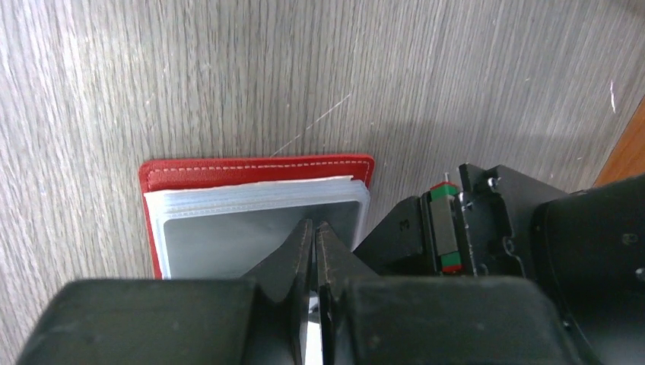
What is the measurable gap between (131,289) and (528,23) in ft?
0.687

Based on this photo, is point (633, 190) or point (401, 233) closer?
point (633, 190)

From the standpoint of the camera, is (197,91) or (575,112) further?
(575,112)

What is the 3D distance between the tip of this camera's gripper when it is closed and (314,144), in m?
0.038

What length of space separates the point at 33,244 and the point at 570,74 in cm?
28.4

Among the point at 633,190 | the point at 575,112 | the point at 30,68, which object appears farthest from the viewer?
the point at 575,112

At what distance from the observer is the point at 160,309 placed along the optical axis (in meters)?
0.033

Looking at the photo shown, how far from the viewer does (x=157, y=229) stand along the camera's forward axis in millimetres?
133

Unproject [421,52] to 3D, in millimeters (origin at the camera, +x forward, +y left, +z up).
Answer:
(155, -49, 63)

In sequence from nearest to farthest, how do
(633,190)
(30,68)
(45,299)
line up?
(633,190)
(30,68)
(45,299)

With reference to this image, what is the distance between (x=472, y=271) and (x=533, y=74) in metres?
0.145

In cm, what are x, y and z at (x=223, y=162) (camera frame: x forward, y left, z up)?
(14.1, 4.1, 1.0)

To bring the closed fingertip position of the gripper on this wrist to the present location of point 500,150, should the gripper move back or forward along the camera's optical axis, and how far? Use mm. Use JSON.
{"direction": "forward", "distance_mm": 47}

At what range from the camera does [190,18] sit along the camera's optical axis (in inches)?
4.70

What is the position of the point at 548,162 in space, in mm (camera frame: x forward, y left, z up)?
(216, -152, 16)

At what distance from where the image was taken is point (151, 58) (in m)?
0.120

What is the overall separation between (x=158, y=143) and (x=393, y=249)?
0.102 meters

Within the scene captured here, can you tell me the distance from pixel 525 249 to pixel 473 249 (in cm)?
1.9

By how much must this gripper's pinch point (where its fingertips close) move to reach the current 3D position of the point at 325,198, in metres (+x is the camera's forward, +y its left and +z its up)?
(0.004, -0.006, 0.012)

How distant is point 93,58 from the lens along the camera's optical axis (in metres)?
0.114

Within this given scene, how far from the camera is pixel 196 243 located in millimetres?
141

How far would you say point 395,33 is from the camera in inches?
5.80

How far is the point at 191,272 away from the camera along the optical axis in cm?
14.6

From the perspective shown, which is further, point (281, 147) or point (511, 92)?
point (511, 92)

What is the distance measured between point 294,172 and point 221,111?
42 millimetres

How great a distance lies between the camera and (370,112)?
6.22 inches

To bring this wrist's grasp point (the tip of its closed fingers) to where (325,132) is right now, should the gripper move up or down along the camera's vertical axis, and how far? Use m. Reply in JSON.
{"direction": "up", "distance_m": 0.043}
